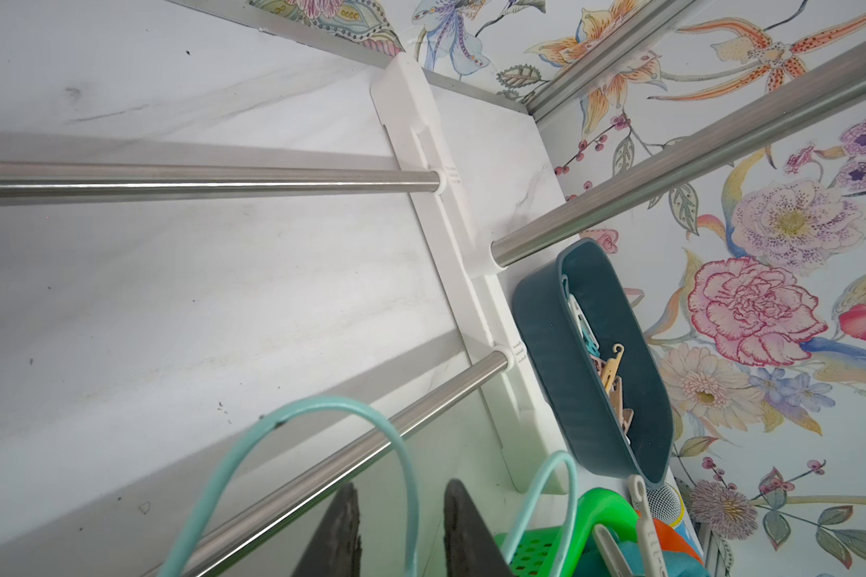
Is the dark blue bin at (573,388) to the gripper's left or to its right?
Right.
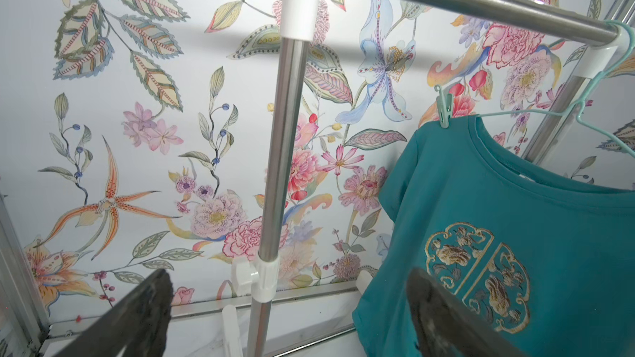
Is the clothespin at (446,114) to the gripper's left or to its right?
Right.
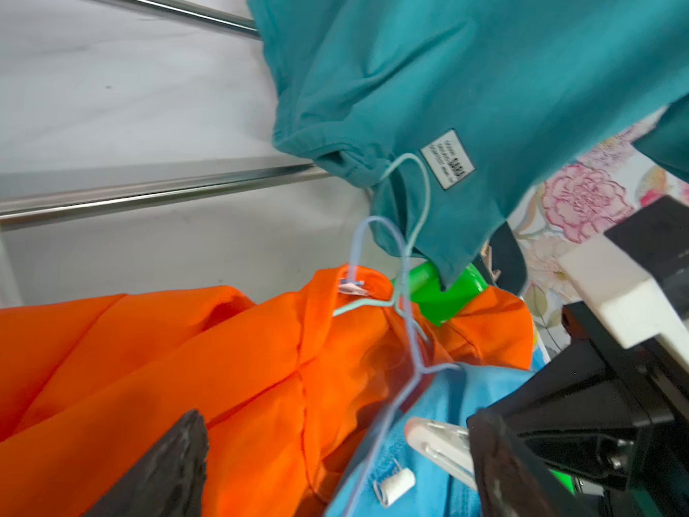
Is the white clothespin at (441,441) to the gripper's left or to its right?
Right.
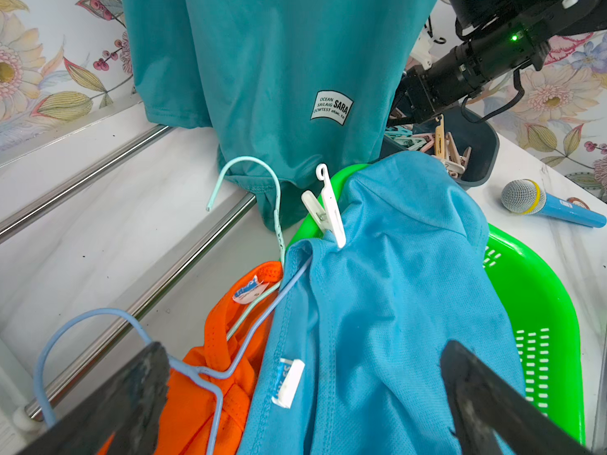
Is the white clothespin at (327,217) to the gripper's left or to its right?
Right.
